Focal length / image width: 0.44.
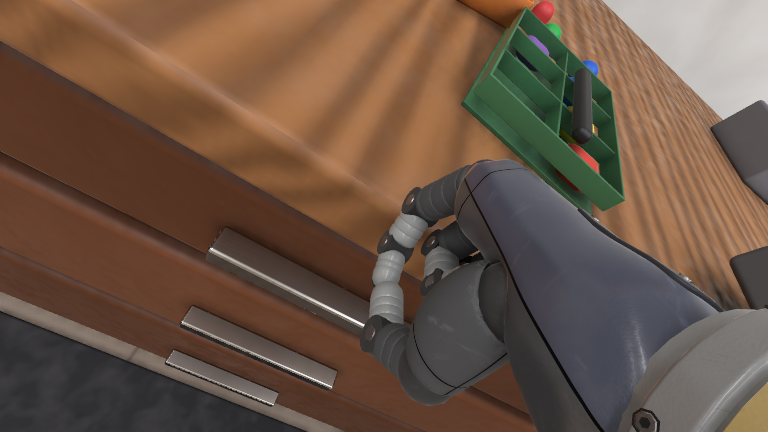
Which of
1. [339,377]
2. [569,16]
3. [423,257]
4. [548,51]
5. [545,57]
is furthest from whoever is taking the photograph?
[569,16]

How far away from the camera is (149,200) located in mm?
322

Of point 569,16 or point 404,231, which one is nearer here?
point 404,231

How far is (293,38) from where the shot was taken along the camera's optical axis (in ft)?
0.81

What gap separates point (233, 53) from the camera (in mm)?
210

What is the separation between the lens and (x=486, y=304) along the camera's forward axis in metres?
0.09

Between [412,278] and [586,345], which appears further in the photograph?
[412,278]

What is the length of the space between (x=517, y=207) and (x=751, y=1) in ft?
7.18

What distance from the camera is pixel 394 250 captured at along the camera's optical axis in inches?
7.06

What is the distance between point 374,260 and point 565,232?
0.753 ft

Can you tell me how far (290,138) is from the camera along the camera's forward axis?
20.4 cm

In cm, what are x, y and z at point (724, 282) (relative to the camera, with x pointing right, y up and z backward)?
(45.7, -8.9, -47.6)

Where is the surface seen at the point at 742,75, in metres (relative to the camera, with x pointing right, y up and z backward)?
(1.673, 0.656, -1.656)

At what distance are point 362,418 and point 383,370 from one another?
0.35m

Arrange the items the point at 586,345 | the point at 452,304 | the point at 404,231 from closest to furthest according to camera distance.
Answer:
the point at 586,345
the point at 452,304
the point at 404,231

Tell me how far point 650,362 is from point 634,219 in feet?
1.42

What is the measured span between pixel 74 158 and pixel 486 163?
34.6 centimetres

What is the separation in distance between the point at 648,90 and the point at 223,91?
102.9 centimetres

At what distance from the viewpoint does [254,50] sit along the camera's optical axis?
22.0 cm

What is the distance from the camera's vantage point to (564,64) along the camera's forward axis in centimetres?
45.6

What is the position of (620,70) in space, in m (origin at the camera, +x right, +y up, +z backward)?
(0.538, 0.331, -0.807)

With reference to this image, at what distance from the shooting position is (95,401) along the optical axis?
0.78 m

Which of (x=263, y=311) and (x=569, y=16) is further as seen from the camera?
(x=569, y=16)
